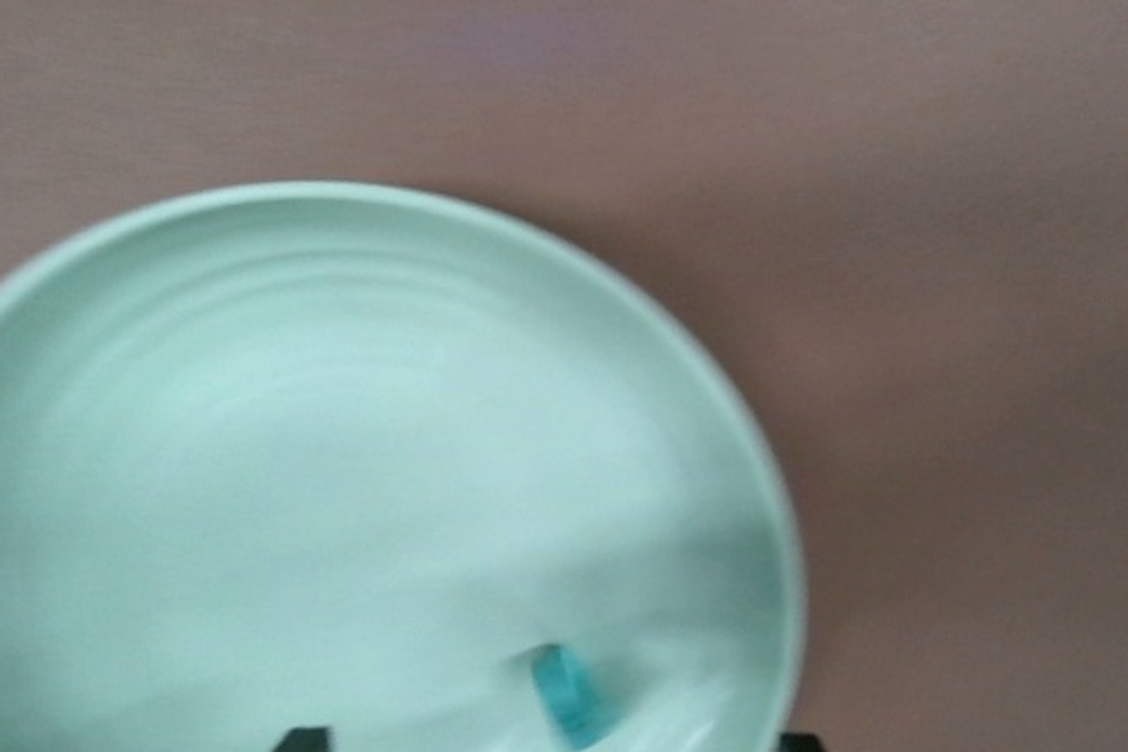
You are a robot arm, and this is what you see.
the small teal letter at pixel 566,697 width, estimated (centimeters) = 1.6
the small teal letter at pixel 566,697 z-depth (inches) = 8.4
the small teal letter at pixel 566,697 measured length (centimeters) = 2.7
